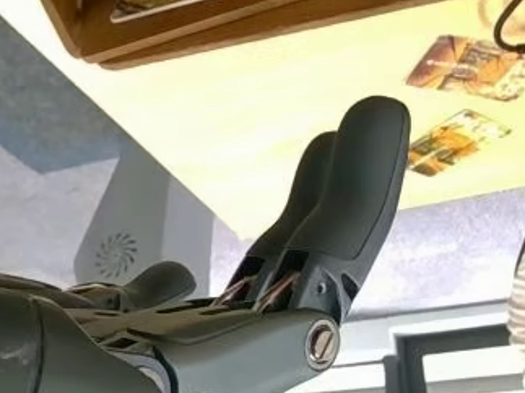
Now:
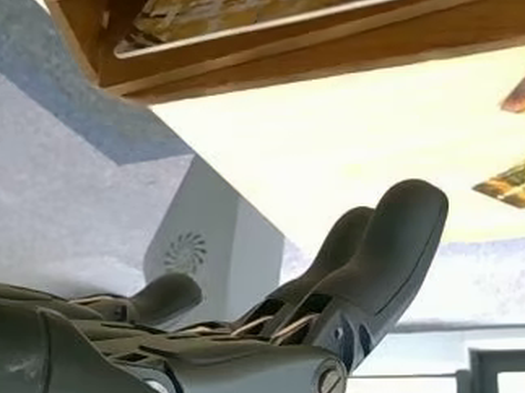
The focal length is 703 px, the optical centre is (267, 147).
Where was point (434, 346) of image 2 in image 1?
[363, 335]
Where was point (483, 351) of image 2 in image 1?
[407, 336]
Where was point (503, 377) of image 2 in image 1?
[427, 360]
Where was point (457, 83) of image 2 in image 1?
[367, 62]
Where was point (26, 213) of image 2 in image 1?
out of view
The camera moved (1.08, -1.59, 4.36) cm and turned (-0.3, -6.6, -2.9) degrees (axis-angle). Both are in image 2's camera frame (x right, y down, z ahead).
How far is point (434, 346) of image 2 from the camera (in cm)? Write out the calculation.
In image 1: (363, 335)
Lens distortion: small
With the camera's turn undone = (363, 335) rotated by (0.3, 6.6, 2.9) degrees = (437, 342)
Parallax in y = 342 - 346 = -4 px, too small to triangulate
Estimated depth ≈ 394.3 cm
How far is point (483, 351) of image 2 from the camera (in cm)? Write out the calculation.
In image 1: (407, 336)
Lens distortion: small
With the camera's turn undone = (407, 336) rotated by (0.3, 6.6, 2.9) degrees = (483, 347)
Parallax in y = 347 - 351 = -4 px, too small to triangulate
Estimated depth ≈ 389.6 cm
